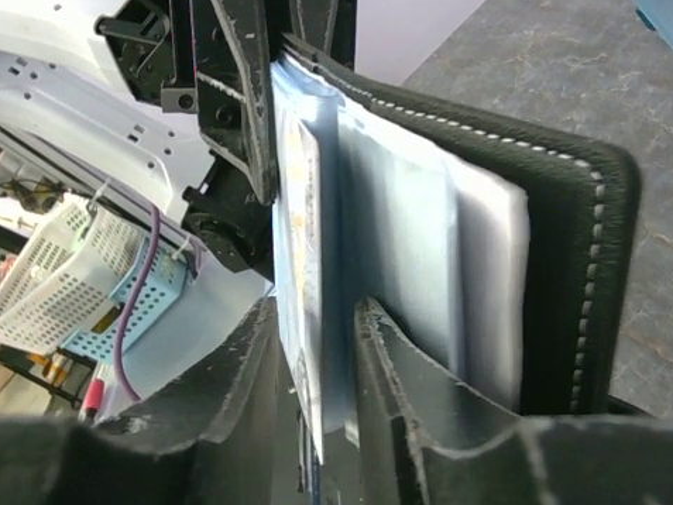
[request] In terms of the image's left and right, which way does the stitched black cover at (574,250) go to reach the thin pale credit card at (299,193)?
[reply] left
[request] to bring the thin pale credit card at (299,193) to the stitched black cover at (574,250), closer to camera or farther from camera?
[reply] closer
